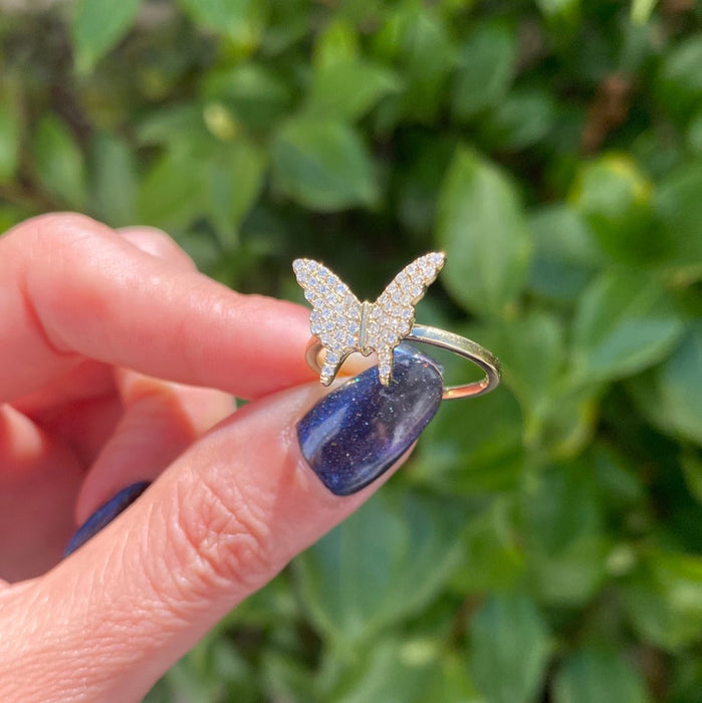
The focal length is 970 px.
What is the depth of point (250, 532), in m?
0.101
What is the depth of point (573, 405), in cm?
13.1
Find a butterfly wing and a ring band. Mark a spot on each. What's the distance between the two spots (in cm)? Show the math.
Butterfly wing: pixel (399, 309), depth: about 9.4 cm
Ring band: pixel (440, 342), depth: about 9.5 cm
Difference in the image plane: about 0.5 cm
Depth difference = 9.5 - 9.4 = 0.1 cm
Distance = sqrt(difference in the image plane^2 + depth difference^2) = sqrt(0.5^2 + 0.1^2) = 0.5 cm
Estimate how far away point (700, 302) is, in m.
0.130
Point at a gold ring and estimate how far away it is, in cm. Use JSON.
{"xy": [383, 324], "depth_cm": 9.4}
